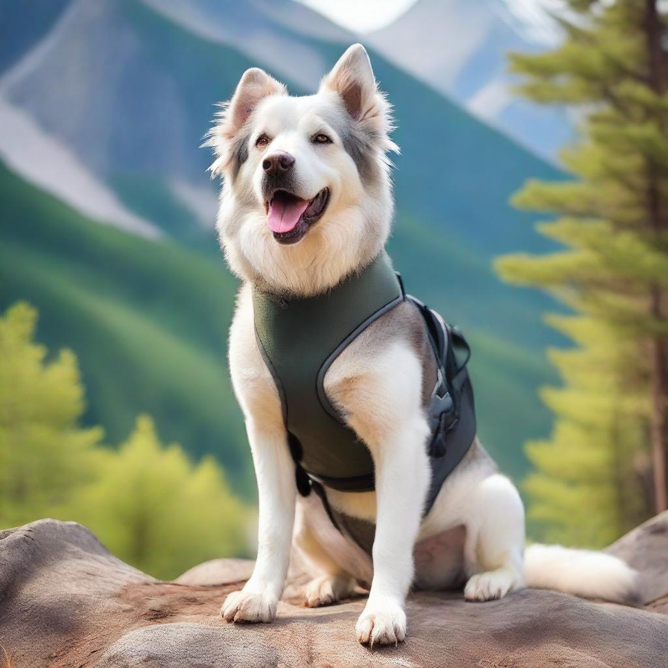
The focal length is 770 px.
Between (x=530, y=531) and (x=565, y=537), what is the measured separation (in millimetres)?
441

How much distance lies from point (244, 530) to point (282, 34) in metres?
6.57

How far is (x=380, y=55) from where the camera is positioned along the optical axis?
1041 cm

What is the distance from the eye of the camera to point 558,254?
8.45m

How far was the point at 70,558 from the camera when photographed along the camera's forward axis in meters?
3.28

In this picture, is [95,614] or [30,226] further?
[30,226]

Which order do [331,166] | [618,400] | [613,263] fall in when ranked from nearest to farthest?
[331,166]
[613,263]
[618,400]

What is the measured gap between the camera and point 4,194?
8.86m

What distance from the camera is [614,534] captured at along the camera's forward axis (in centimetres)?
952

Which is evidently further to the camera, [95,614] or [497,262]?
[497,262]

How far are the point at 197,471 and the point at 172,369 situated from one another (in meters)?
1.24

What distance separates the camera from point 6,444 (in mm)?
7750

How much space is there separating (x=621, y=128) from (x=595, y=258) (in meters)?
1.32

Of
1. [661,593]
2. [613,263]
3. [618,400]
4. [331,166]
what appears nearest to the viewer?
[331,166]

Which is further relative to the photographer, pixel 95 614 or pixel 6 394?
pixel 6 394

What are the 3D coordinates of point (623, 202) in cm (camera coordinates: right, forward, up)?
(328, 870, 149)

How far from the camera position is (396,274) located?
297 centimetres

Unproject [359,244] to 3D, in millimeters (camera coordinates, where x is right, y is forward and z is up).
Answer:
(93, 2781, 323)

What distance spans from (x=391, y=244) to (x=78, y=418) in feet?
13.8

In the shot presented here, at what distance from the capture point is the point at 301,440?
284cm

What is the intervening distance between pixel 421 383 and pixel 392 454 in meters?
0.29

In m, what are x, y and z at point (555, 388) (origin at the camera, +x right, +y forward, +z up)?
(2.76, 9.56, -0.68)

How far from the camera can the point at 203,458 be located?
8.90 m
